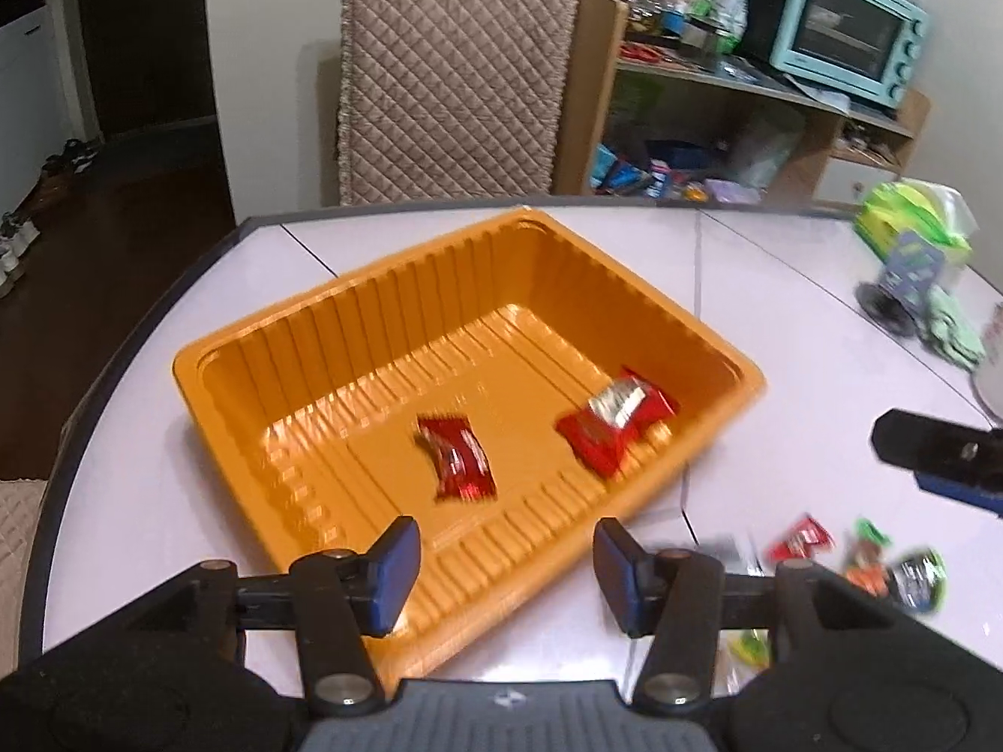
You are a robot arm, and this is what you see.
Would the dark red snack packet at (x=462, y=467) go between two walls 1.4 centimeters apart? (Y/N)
N.
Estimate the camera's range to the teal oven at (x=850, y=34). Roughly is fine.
92 centimeters.
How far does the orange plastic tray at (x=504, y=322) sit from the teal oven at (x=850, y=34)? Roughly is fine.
122 centimeters.
